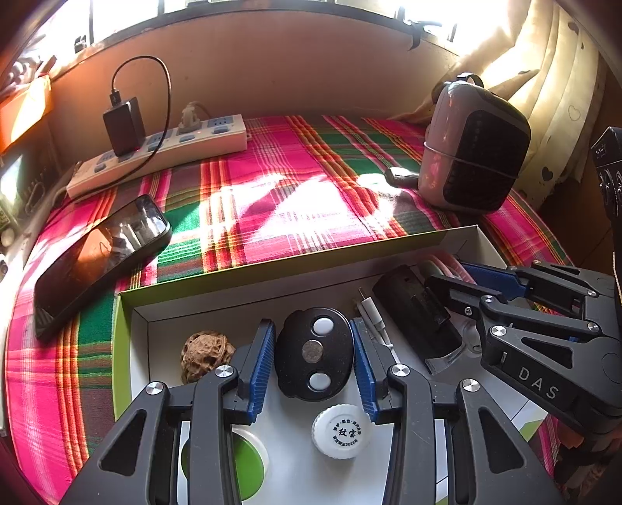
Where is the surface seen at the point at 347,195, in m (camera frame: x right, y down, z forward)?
(0.033, -0.062, 0.209)

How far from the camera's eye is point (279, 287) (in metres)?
0.13

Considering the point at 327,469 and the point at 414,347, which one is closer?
the point at 327,469

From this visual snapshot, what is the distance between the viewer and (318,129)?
0.31 m

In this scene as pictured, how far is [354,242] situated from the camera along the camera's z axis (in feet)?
0.57

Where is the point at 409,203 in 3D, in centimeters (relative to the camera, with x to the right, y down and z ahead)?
(9.5, -5.9, 21.4)

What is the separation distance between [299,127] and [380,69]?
0.705ft

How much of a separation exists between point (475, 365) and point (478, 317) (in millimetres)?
52

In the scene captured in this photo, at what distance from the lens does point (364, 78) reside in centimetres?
33.1

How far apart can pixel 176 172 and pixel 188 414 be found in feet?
0.79

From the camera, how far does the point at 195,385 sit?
2.68 inches

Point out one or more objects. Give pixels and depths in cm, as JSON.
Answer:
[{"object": "power strip", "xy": [164, 155], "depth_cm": 21.2}, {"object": "green lid", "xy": [249, 463], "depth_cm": 6.4}, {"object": "black oval key fob", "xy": [313, 352], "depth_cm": 10.5}, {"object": "shallow white box", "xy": [128, 310], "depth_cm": 9.9}, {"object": "walnut", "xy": [203, 350], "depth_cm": 9.3}, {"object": "plaid cloth", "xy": [272, 187], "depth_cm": 20.7}]

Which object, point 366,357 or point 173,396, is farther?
point 366,357

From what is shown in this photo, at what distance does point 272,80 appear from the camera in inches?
12.05

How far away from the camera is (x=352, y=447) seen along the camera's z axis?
8.0 centimetres

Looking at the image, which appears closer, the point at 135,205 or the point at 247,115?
the point at 135,205

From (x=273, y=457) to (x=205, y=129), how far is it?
313 mm

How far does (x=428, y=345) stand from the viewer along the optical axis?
0.370 feet
